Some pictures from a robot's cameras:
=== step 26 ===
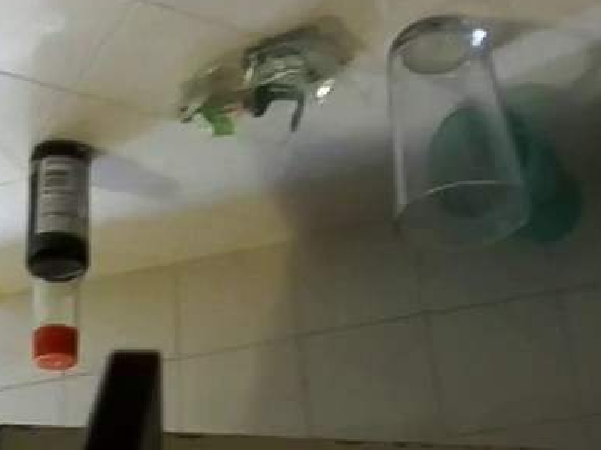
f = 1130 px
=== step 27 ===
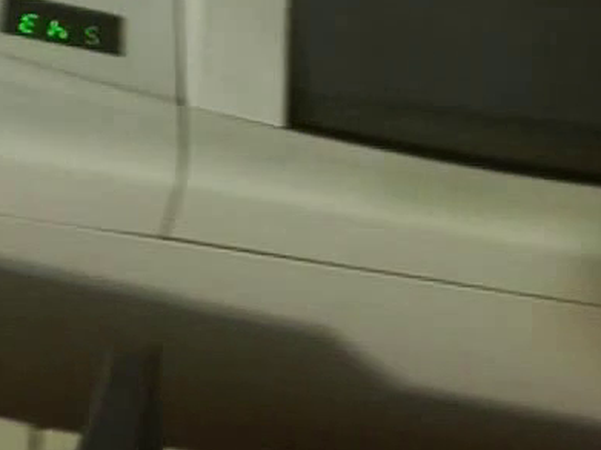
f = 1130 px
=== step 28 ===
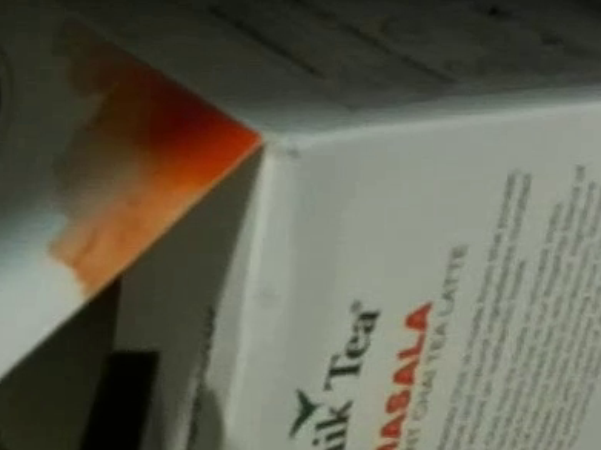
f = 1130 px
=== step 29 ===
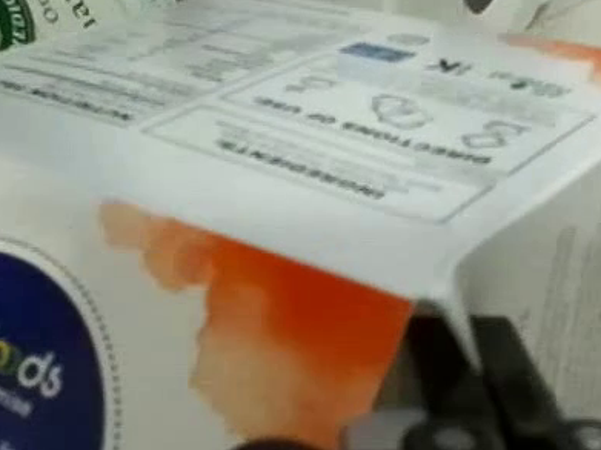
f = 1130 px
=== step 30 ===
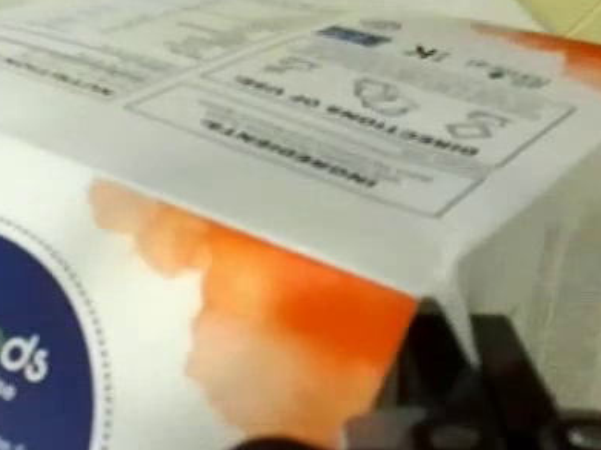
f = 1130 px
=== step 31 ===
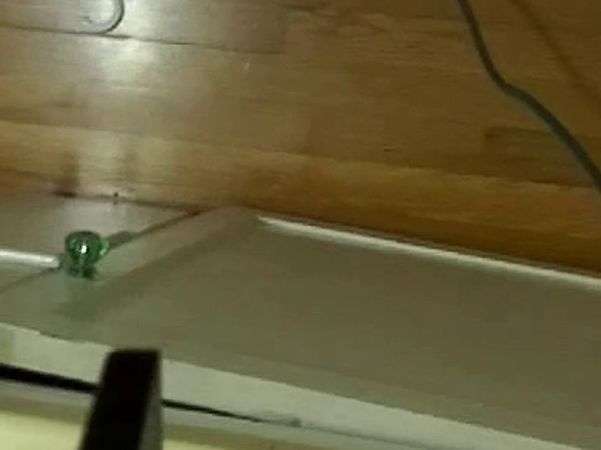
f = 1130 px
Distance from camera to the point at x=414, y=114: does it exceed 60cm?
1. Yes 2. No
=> 1
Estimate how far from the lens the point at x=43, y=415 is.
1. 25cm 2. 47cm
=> 2
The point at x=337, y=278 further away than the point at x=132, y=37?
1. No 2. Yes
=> 1
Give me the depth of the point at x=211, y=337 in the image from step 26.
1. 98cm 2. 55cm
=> 1
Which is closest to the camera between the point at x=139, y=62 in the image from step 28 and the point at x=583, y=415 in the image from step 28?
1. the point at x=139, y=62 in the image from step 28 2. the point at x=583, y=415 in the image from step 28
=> 1
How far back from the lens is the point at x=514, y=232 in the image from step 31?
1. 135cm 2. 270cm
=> 1
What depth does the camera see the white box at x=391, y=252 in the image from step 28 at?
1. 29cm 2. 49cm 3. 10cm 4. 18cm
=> 4
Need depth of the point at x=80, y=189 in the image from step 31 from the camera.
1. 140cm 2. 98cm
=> 1
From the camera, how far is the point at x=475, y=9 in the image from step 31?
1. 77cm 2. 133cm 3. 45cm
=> 2
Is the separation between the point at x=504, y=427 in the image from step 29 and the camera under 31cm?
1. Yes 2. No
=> 1
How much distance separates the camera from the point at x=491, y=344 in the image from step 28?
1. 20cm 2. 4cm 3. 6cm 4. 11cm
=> 1
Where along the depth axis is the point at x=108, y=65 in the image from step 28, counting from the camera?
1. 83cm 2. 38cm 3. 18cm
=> 3
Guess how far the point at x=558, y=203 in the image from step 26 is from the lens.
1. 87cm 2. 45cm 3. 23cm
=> 1
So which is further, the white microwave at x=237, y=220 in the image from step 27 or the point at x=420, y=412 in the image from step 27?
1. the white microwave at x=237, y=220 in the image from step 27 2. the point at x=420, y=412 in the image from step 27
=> 2
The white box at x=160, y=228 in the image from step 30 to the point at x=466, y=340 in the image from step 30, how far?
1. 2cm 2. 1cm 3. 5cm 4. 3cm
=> 3
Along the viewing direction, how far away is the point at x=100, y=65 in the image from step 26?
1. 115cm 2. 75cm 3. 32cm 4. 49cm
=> 2
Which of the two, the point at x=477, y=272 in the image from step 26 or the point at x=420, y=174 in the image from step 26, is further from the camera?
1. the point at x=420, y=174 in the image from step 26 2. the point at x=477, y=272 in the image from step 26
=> 2
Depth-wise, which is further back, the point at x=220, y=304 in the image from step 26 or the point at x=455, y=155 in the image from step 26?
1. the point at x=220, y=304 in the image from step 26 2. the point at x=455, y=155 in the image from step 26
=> 1
